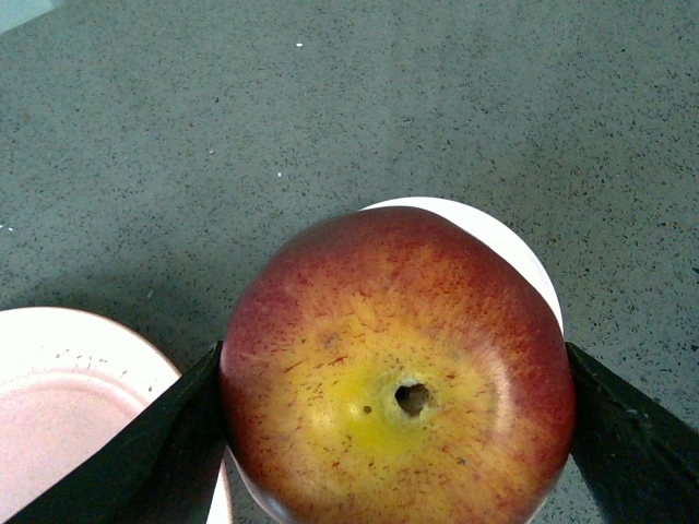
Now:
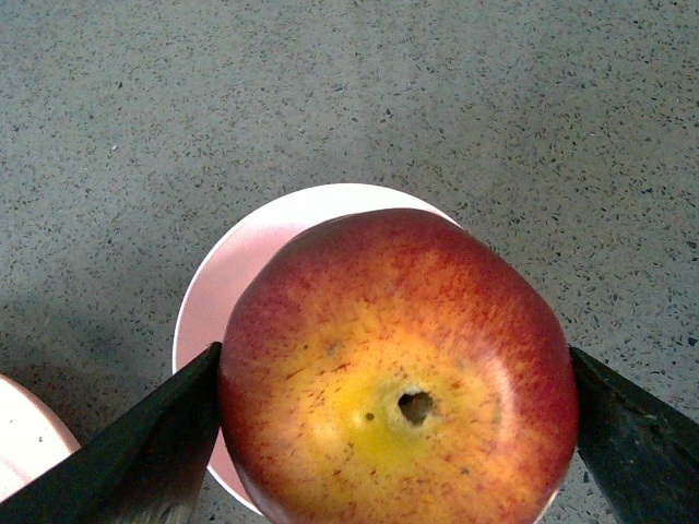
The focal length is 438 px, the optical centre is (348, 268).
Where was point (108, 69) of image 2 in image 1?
[206, 85]
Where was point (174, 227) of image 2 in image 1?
[263, 223]
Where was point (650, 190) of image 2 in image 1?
[664, 224]
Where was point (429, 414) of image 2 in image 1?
moved
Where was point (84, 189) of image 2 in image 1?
[184, 185]
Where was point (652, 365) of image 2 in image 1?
[661, 364]
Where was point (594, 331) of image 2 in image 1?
[615, 334]
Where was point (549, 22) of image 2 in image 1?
[585, 80]
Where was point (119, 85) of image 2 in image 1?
[216, 100]
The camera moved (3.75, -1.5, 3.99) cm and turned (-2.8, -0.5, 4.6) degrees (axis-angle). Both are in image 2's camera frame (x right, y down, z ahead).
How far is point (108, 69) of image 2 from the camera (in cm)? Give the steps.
Same point in image 1: (206, 85)
Lens distortion: small
Corrected for the turn = (206, 85) rotated by (2.8, 0.5, -4.6) degrees = (192, 72)
Disparity in x = 192 - 108 = 84 px
Pixels from centre = 192 - 348 = -156 px
Depth = (focal length · move right - pixels from centre · move ahead) / disparity = (438 · 3.75 - (-156) · 3.99) / 84 = (1642.5 - (-622.44)) / 84 = 2264.94 / 84 = 27.0 cm
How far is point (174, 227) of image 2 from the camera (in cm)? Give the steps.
Same point in image 1: (263, 223)
Lens distortion: small
Corrected for the turn = (263, 223) rotated by (2.8, 0.5, -4.6) degrees = (262, 208)
Disparity in x = 262 - 174 = 88 px
Pixels from centre = 262 - 348 = -86 px
Depth = (focal length · move right - pixels from centre · move ahead) / disparity = (438 · 3.75 - (-86) · 3.99) / 88 = (1642.5 - (-343.14)) / 88 = 1985.64 / 88 = 22.6 cm
